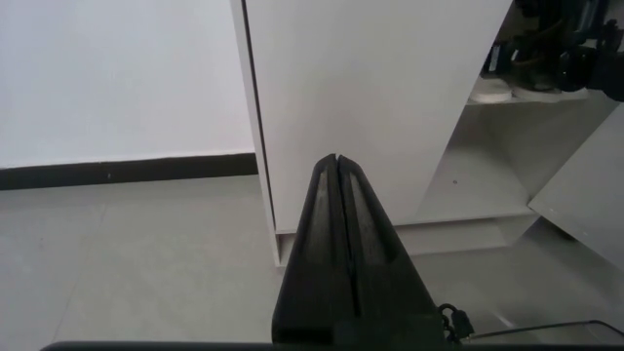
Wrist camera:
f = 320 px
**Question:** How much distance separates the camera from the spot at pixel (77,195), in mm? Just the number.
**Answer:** 690

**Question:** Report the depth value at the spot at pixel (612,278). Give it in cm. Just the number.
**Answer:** 60.4

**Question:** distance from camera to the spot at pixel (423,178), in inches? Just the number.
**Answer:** 17.0

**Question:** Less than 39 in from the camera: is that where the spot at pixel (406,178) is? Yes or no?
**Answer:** yes

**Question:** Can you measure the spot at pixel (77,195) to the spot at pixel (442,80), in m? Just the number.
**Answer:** 0.758

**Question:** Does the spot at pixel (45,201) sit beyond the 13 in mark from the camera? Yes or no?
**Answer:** yes

